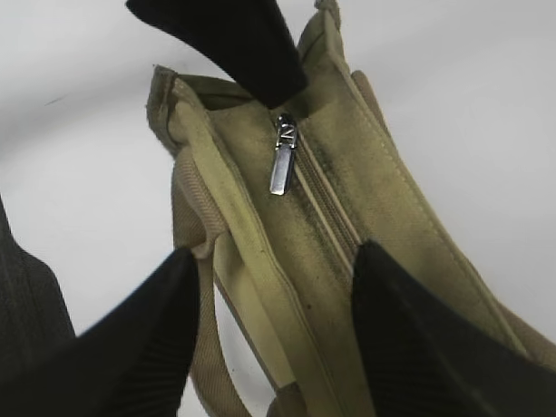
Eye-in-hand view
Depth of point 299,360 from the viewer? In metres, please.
0.195

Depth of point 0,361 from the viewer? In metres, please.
0.369

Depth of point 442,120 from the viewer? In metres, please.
0.369

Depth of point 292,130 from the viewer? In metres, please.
0.200

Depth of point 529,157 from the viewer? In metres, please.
0.356

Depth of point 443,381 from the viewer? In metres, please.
0.064

